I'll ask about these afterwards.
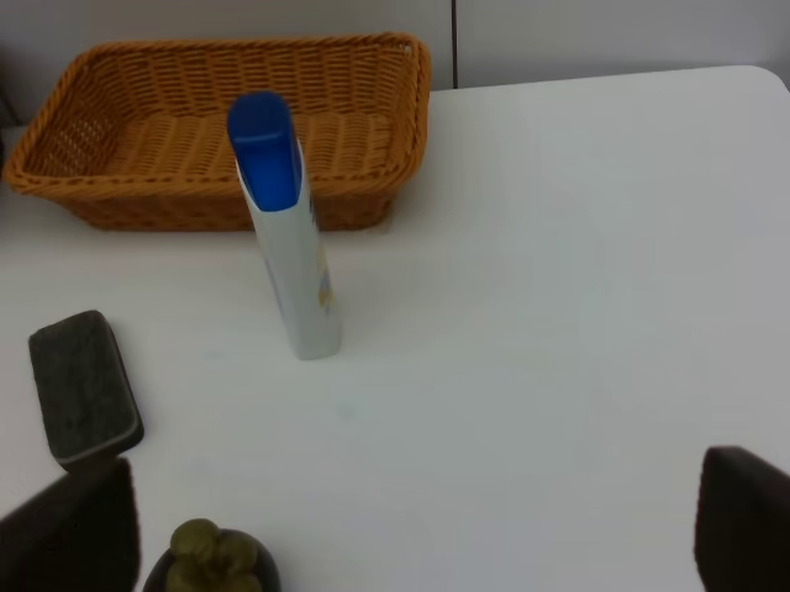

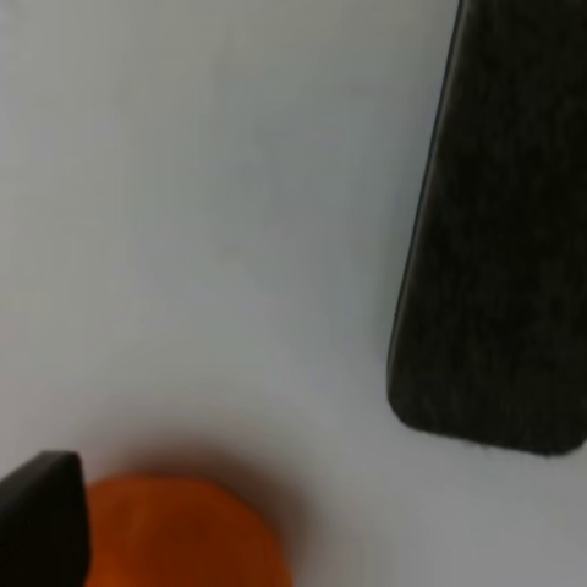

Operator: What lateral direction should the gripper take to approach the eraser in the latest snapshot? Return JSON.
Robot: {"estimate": "right"}
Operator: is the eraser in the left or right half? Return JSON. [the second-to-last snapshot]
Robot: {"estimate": "left"}
